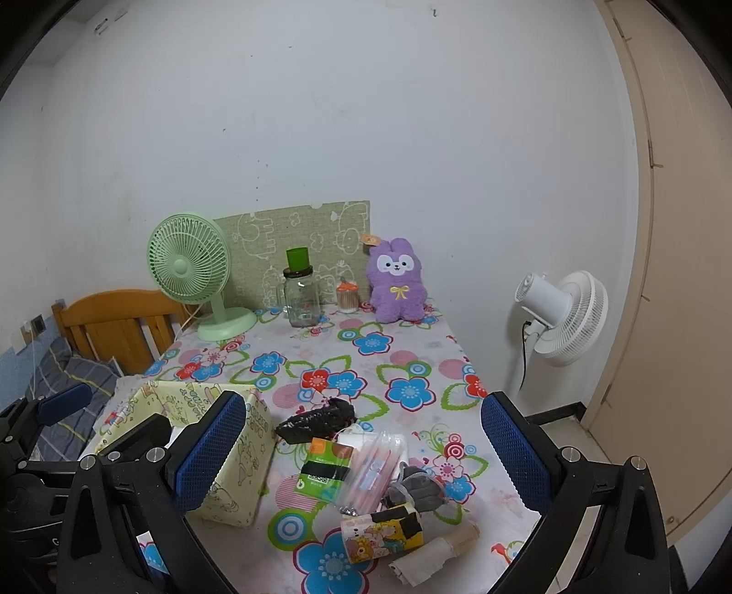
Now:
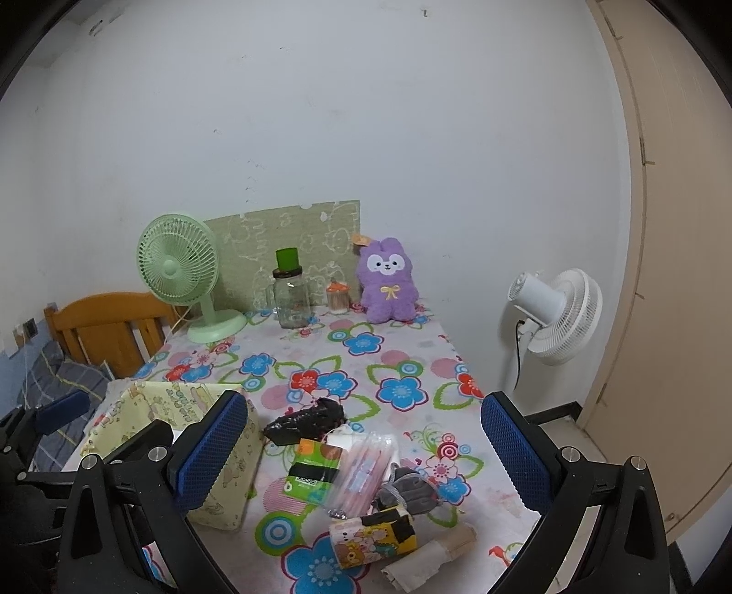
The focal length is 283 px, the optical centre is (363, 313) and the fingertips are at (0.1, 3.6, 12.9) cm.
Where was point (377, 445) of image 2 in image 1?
[387, 445]
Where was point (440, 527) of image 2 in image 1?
[445, 525]
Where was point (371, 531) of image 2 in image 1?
[380, 527]
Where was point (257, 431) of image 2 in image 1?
[270, 430]
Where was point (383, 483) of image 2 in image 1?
[392, 482]
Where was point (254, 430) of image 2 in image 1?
[267, 429]
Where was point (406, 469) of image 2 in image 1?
[414, 468]
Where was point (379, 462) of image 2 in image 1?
[388, 461]
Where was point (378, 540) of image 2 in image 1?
[387, 536]
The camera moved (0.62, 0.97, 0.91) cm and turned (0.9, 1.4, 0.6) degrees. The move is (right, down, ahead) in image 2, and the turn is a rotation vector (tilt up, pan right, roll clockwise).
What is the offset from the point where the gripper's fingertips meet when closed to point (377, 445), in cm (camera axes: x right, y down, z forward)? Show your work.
Same point in image 1: (387, 445)
Lens distortion: small
Without the rotation = (387, 445) rotated by (-0.9, -1.4, -0.6) degrees = (382, 450)
Disparity in x = 382 - 377 = 5 px, too small to triangulate
Estimated depth ~ 28.5 cm
Right of the camera ~ 1.5 cm
Down from the camera ~ 14.6 cm
From the fingertips = (right, down, depth) - fingertips = (1.5, 14.6, 28.5) - (0.1, 3.6, 12.9) = (1.4, 11.0, 15.6) cm
Would the fingertips close on that exact spot? no
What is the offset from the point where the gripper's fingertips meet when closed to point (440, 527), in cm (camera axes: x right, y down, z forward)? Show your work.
Same point in image 1: (445, 525)
Lens distortion: too large to triangulate
Estimated depth ~ 22.0 cm
Right of the camera ~ 7.9 cm
Down from the camera ~ 22.1 cm
From the fingertips = (right, down, depth) - fingertips = (7.9, 22.1, 22.0) - (0.1, 3.6, 12.9) = (7.8, 18.5, 9.1) cm
Would the fingertips close on that exact spot? no
